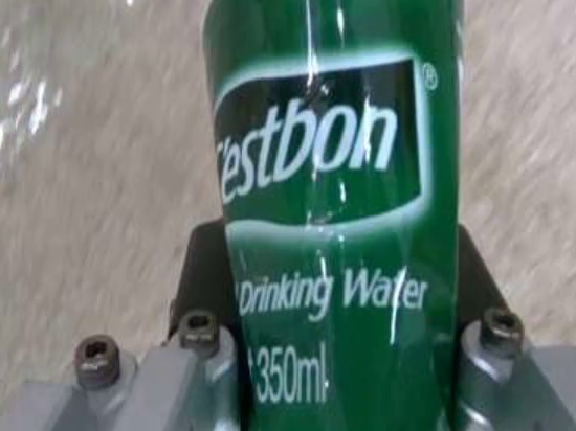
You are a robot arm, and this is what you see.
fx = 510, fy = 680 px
Pixel (81, 193) has a depth from the camera of 21.4cm.
Between pixel (491, 189) and pixel (205, 152), the more distant from the lens is pixel (491, 189).
From the viewpoint of this photo, pixel (554, 9) is 31.0cm away.
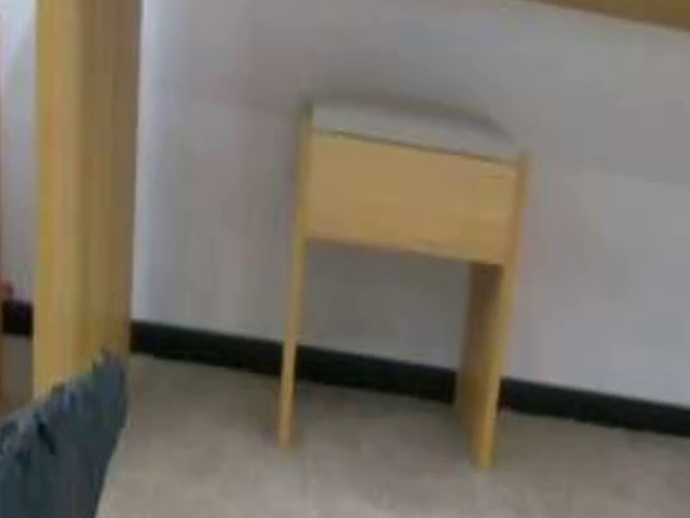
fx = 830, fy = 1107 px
Pixel (314, 435) has a depth from the camera of 136.0cm.
Between pixel (632, 295) and pixel (82, 17), the more distant from the lens is pixel (632, 295).
From the viewpoint of this photo, pixel (132, 48) is 137.3cm away.
